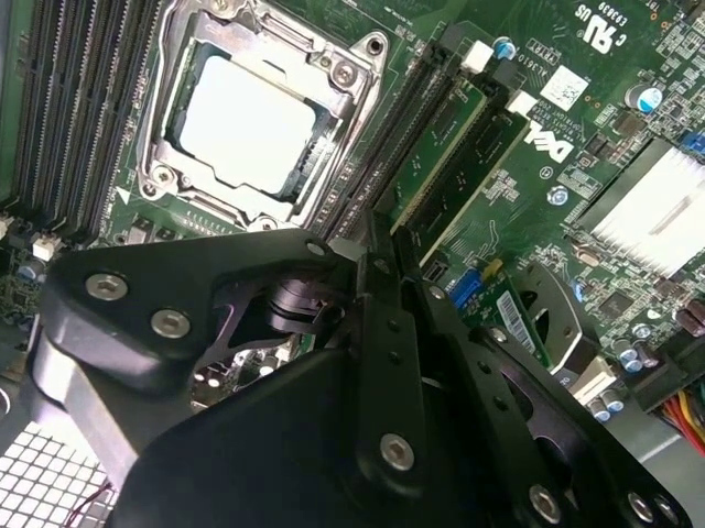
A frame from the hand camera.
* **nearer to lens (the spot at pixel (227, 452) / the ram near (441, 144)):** The spot at pixel (227, 452)
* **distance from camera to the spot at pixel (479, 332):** 12 centimetres
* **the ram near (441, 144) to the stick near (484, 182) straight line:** 2 centimetres
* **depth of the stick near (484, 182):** 14 centimetres
